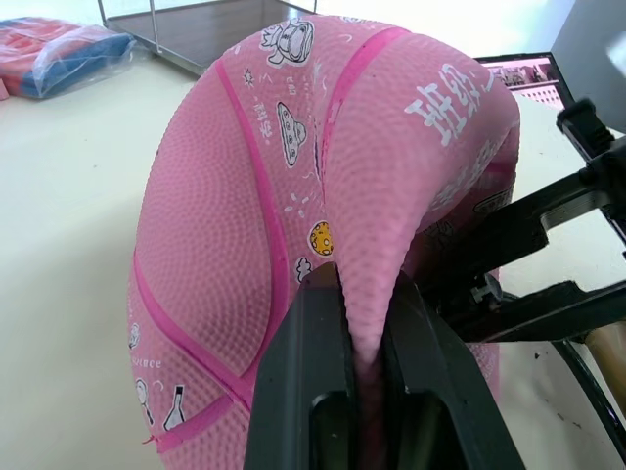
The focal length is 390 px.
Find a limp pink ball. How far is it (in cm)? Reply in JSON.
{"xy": [294, 176], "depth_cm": 11.1}
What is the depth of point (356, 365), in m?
0.06
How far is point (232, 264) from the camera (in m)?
0.11
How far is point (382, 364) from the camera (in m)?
0.06
